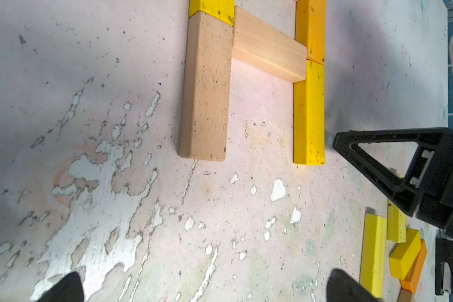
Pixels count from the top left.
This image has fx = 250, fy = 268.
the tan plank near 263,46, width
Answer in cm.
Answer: approximately 3.4 cm
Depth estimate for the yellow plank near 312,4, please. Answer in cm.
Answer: approximately 23.6 cm
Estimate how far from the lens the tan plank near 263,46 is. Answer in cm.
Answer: approximately 19.3 cm
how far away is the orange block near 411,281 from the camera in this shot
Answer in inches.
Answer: approximately 14.6 in
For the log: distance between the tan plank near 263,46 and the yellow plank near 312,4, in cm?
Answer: approximately 8.8 cm
